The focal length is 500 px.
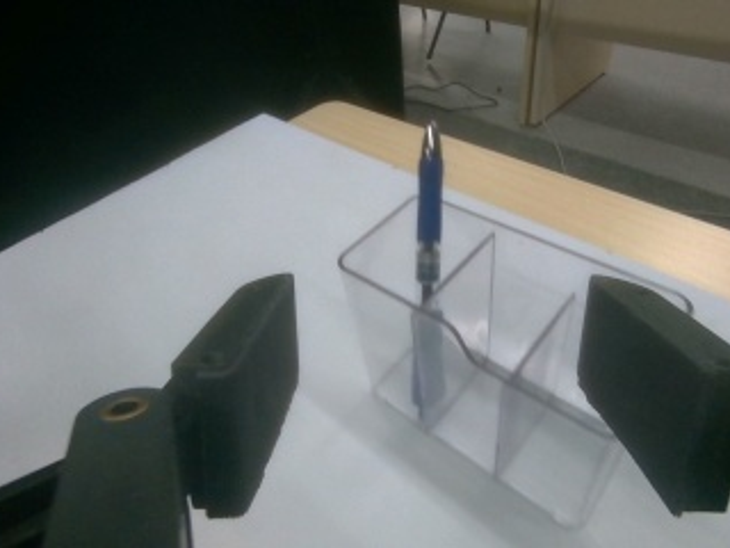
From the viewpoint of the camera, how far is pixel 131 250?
40.9 centimetres

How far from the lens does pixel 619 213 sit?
0.394m

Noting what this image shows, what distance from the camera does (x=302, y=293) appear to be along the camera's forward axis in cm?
34.8

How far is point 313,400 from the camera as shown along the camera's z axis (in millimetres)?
284

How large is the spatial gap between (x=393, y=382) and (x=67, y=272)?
29.1 centimetres

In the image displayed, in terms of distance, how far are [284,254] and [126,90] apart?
78.7 centimetres

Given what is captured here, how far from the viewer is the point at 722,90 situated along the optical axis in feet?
5.888

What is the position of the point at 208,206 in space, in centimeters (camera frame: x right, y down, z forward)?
(-13.5, -5.8, 43.9)

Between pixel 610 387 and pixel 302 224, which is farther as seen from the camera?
pixel 302 224

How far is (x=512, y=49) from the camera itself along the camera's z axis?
2215 millimetres

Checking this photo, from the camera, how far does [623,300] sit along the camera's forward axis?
8.5 cm

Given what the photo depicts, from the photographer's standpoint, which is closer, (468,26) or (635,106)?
(635,106)

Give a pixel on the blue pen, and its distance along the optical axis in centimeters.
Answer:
[427, 245], 23.3 centimeters

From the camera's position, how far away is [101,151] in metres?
0.980

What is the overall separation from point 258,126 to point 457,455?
408mm

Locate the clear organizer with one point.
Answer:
(505, 366)

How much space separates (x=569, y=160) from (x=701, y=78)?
0.830 metres

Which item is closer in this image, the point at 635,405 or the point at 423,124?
the point at 635,405

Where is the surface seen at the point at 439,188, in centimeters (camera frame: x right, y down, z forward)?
(3.4, -3.9, 22.7)
